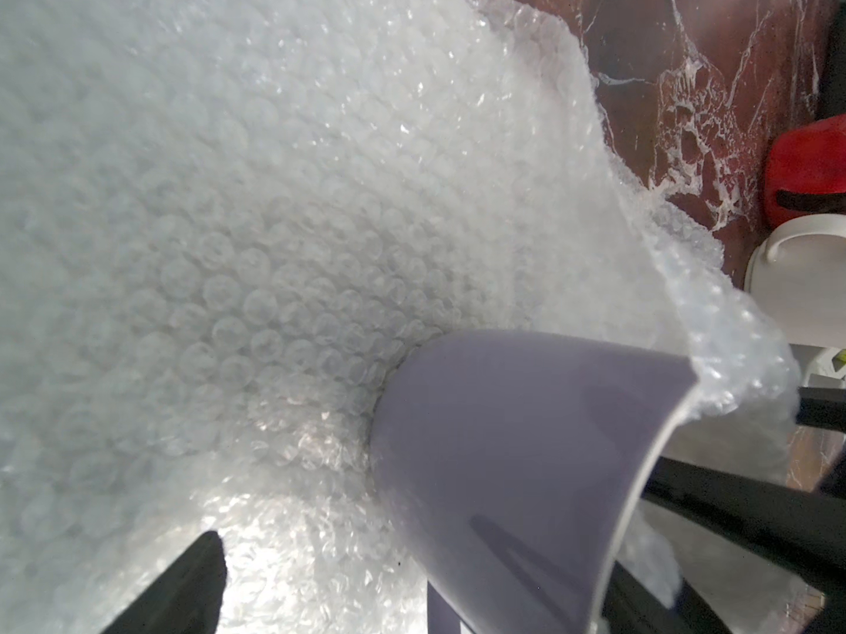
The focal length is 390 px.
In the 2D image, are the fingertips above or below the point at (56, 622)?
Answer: above
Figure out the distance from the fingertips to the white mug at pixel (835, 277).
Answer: approximately 369 millimeters
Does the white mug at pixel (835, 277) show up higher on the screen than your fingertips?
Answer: yes
